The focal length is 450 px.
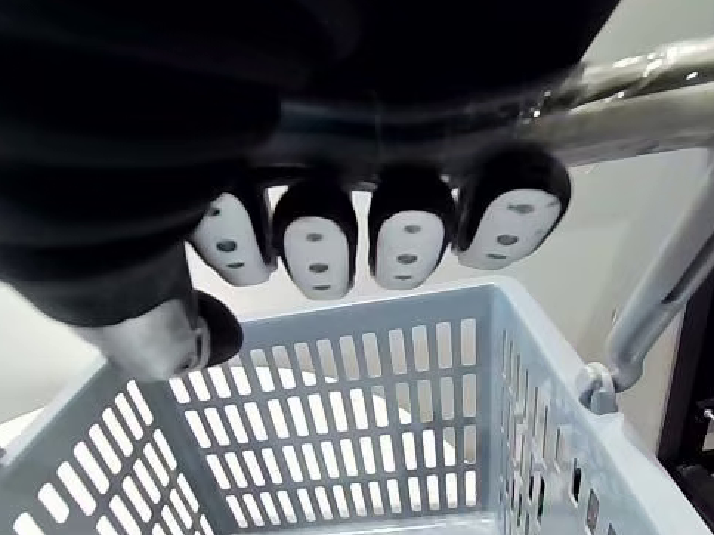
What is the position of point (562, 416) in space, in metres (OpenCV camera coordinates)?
(0.079, 0.058, 0.177)

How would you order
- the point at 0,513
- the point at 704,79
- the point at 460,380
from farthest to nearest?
the point at 460,380
the point at 0,513
the point at 704,79

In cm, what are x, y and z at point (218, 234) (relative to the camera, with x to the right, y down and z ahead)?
(-2.6, -0.6, 8.2)

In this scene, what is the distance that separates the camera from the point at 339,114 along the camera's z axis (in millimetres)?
71

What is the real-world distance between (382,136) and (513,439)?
0.755ft

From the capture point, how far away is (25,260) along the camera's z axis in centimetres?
5.9

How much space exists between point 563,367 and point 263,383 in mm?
211

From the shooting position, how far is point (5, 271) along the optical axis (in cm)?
5.9

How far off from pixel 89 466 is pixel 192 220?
234 millimetres

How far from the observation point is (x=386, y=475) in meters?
0.320

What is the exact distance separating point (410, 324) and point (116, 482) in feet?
0.670

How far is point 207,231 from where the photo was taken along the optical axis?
81 millimetres

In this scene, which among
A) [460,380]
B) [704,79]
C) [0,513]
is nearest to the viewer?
[704,79]

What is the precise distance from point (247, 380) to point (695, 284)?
0.268m

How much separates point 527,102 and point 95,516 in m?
0.270

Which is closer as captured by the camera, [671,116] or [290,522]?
[671,116]

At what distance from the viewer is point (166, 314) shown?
0.081m

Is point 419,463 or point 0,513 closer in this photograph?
point 0,513

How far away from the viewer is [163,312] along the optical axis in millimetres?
80

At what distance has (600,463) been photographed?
0.478 ft

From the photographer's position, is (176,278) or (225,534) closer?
(176,278)

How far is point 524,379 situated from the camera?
0.731 feet

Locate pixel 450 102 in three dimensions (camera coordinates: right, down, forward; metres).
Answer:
(0.014, -0.024, 0.070)
